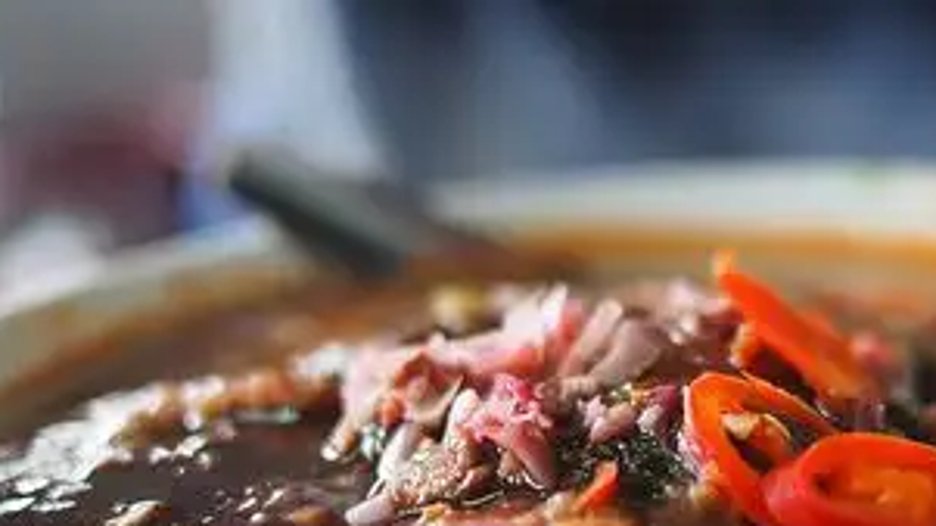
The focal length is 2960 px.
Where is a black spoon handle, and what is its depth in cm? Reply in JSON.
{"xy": [349, 216], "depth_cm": 39.2}
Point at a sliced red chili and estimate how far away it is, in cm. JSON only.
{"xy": [869, 493], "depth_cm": 27.9}
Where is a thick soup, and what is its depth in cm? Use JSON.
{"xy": [679, 508], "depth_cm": 28.4}
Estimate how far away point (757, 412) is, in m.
0.29
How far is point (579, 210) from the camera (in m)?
0.40
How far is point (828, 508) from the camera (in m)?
0.28
